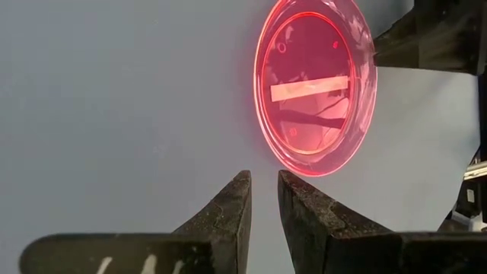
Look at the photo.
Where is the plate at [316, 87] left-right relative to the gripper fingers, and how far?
0.051 meters to the right.

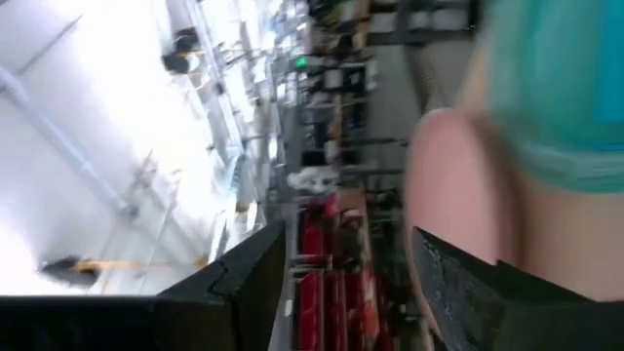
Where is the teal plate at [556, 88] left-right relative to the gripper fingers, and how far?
0.118 meters to the right.

